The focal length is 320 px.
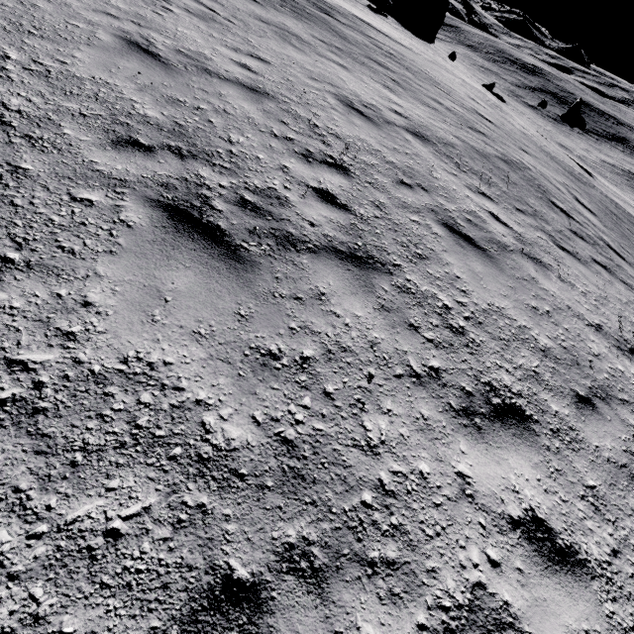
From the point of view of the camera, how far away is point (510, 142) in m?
12.9

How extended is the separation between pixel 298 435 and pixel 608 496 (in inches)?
119

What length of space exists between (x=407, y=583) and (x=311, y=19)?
1712 cm

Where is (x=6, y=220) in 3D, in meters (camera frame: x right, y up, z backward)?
(-2.35, 0.73, -2.40)

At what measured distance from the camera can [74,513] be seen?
5.16 feet

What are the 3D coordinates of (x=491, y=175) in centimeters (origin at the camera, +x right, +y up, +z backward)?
(466, 376, -845)

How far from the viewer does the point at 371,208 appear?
4.57m

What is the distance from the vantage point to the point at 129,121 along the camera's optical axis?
146 inches

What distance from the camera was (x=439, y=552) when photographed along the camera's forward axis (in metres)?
2.04

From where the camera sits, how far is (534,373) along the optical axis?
3.63m

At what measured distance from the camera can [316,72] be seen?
7.95 m

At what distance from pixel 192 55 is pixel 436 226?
5170mm

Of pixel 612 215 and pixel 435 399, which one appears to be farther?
pixel 612 215

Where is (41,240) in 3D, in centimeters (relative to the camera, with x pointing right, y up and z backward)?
(-209, 58, -240)

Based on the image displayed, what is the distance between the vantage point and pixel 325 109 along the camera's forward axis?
20.8 feet

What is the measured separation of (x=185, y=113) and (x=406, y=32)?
3822 centimetres

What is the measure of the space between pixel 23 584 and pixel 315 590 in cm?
135

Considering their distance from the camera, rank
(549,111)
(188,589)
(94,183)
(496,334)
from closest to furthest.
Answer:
(188,589)
(94,183)
(496,334)
(549,111)

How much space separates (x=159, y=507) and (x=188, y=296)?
1.48 m

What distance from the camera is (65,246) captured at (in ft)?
8.02

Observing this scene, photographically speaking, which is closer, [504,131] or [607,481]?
[607,481]

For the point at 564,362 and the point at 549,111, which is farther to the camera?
the point at 549,111

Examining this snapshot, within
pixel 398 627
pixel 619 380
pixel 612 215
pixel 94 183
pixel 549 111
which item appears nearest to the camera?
pixel 398 627
